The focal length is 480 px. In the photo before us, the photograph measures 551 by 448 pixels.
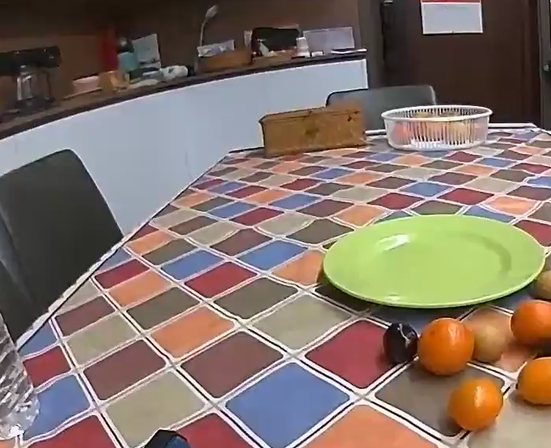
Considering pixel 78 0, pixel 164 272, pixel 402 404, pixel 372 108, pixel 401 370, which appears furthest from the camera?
pixel 78 0

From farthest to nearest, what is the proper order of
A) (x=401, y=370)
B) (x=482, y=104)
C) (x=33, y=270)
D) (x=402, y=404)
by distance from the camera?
(x=482, y=104), (x=33, y=270), (x=401, y=370), (x=402, y=404)

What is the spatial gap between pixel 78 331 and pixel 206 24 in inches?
87.03

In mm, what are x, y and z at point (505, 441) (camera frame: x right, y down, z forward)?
(131, 126, 237)

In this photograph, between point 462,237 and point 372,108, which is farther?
point 372,108

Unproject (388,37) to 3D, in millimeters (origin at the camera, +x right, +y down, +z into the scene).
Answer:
(563, -1033, 2458)

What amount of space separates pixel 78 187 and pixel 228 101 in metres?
1.104

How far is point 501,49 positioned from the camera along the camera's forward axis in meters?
2.350

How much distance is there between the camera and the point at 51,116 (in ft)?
4.358

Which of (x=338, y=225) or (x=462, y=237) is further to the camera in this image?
(x=338, y=225)

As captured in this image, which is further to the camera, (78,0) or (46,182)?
(78,0)

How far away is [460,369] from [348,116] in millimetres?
938

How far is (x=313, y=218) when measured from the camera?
0.683m

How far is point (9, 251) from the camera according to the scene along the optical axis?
3.476 feet

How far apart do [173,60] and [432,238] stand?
227.6 centimetres

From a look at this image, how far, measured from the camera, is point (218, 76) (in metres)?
2.212

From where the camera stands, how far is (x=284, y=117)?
1.181m

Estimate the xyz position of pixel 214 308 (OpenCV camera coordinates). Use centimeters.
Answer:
(-6.3, 8.2, 47.9)

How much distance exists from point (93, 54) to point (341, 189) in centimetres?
198.2

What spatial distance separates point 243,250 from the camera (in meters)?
0.616

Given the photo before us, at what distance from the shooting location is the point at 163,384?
36.8 centimetres

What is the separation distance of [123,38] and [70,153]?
1.441 metres

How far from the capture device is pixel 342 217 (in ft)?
2.202
